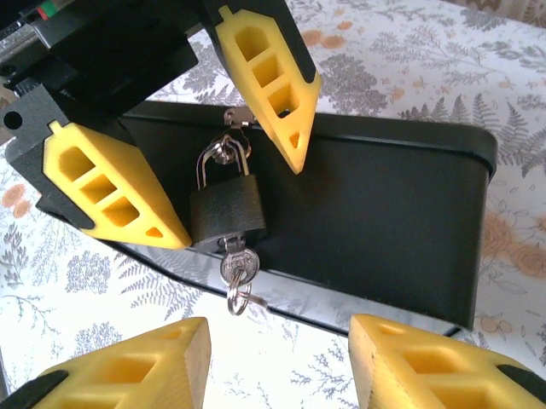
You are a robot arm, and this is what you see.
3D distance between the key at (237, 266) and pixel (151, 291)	25.0 cm
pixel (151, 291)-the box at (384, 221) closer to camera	the box at (384, 221)
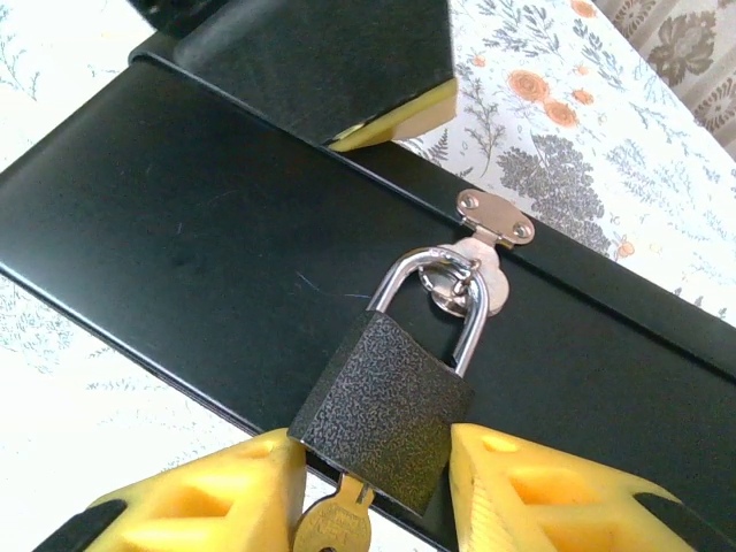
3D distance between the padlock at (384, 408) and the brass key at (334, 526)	2.2 cm
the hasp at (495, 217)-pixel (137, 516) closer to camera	pixel (137, 516)
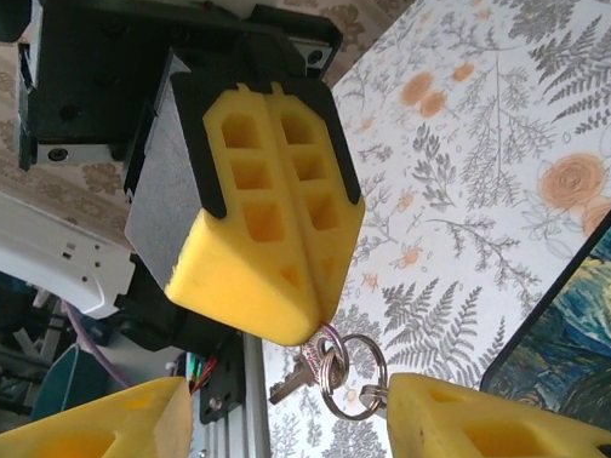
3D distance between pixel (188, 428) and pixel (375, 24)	66.8 cm
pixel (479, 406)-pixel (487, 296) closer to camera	pixel (479, 406)
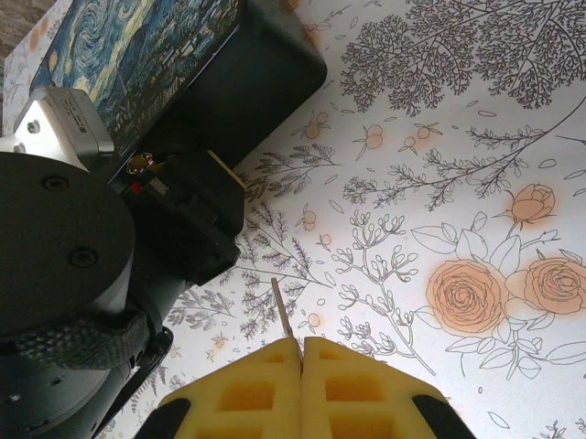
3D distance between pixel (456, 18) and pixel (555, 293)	15.4 cm
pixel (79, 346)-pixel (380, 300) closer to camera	pixel (79, 346)
